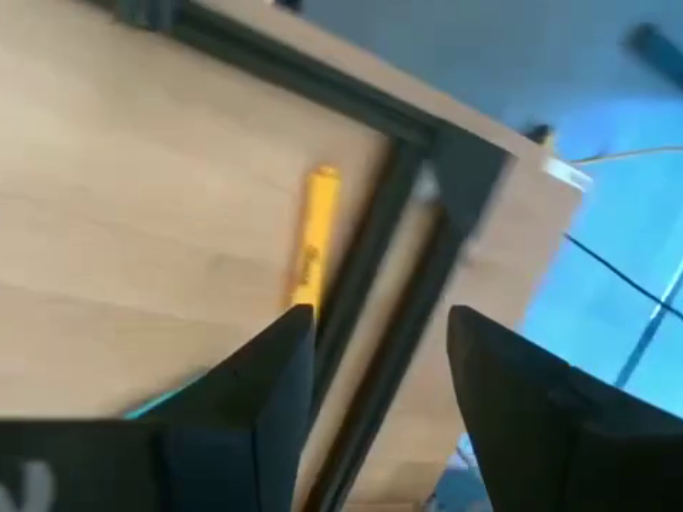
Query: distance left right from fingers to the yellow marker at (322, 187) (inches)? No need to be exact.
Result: Left by 1 in
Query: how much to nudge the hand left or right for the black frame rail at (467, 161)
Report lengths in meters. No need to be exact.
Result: Right by 0.07 m
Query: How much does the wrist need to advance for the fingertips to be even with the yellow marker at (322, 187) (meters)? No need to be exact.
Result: Around 0.18 m
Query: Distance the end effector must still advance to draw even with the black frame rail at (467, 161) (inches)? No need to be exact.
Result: Around 8 in
